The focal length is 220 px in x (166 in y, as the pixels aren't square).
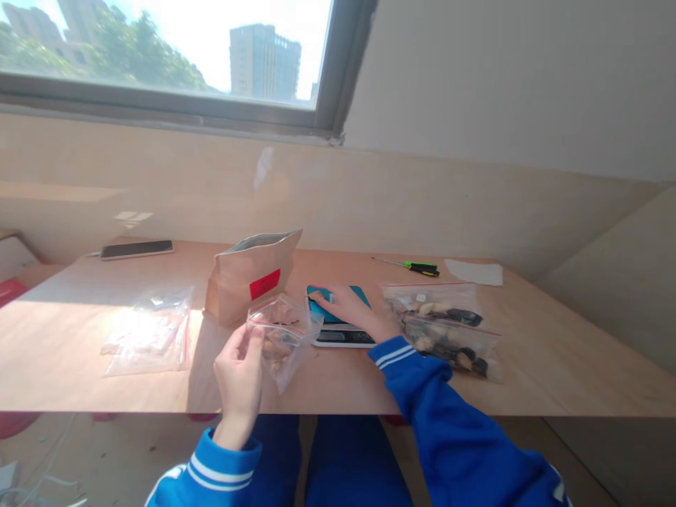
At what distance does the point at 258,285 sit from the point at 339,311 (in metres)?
0.147

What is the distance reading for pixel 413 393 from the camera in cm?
27.9

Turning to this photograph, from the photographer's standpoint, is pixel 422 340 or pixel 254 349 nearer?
pixel 254 349

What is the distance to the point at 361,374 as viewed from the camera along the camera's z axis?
1.213 feet

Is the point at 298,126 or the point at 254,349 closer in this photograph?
the point at 254,349

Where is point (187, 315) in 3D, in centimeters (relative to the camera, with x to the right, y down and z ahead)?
(-28.2, 15.6, 37.7)

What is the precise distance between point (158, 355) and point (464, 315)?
20.90 inches

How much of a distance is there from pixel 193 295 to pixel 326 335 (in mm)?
289

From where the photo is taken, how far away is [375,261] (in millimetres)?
720

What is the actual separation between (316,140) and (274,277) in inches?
16.67

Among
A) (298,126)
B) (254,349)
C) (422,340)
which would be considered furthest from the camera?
(298,126)

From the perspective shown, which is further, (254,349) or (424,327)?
(424,327)

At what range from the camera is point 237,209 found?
0.694 metres

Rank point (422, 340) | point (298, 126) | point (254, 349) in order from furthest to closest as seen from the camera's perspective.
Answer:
point (298, 126) > point (422, 340) > point (254, 349)

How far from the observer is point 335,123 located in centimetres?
49.1

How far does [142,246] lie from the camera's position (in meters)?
0.526

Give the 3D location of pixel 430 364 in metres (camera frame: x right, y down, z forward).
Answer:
(0.109, 0.178, 0.294)

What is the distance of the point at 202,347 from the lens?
33.7 cm

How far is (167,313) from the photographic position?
1.222 ft

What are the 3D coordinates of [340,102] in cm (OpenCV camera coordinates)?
(0.1, -40.7, 46.7)

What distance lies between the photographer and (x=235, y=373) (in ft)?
0.759

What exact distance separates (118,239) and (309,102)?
0.705 m

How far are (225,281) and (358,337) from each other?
10.64 inches
